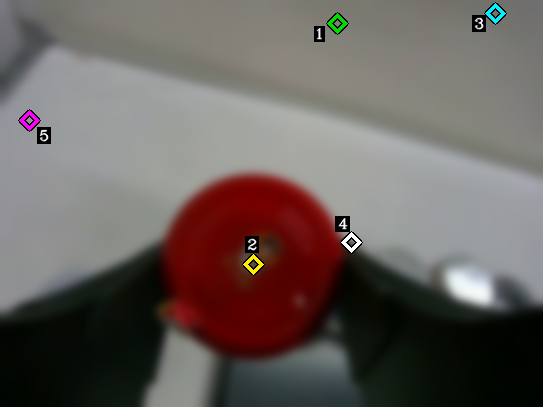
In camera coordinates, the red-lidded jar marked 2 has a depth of 4.6 in.
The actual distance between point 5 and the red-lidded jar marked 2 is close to 19.9 in.
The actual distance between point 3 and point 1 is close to 8.7 in.
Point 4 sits 19.6 in from the camera.
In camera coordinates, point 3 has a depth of 18.6 in.
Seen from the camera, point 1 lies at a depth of 20.0 in.
